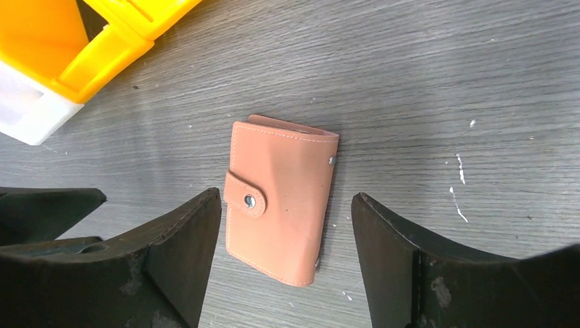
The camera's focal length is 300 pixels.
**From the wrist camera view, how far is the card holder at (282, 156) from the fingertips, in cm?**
4.6 cm away.

